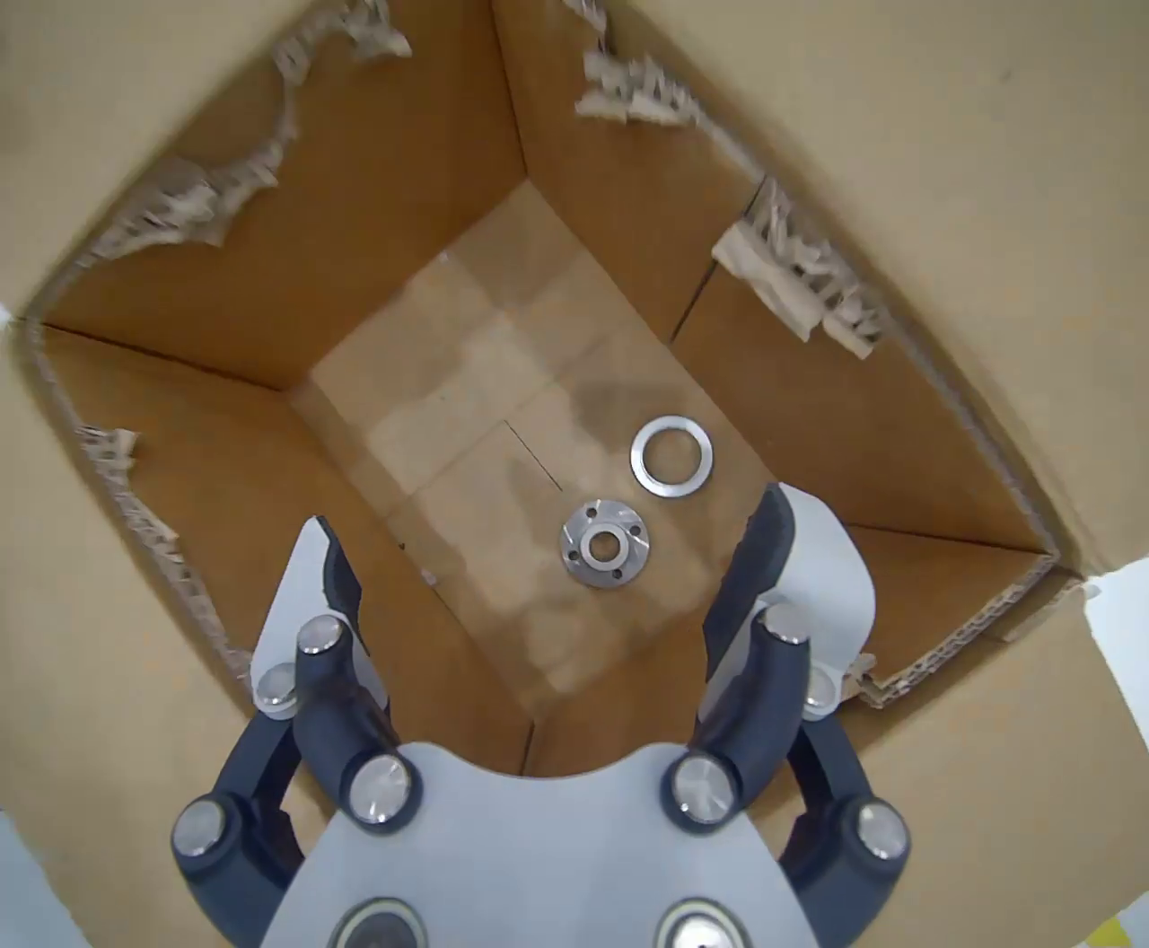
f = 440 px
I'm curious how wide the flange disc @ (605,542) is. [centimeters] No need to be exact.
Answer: roughly 6 centimeters
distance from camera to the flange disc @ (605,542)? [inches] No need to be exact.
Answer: roughly 11 inches
